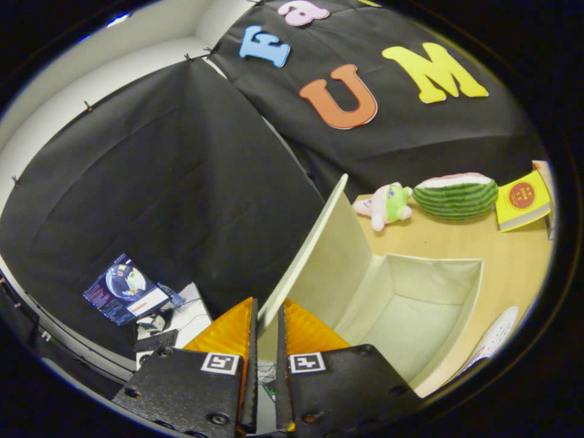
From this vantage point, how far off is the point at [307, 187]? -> 105.3 cm
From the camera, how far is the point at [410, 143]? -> 61.1 cm
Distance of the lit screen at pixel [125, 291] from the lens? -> 61.0 cm
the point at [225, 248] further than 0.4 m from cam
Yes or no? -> yes
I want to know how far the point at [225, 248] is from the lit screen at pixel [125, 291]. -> 61.7 cm
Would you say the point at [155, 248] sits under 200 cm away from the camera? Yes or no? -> yes
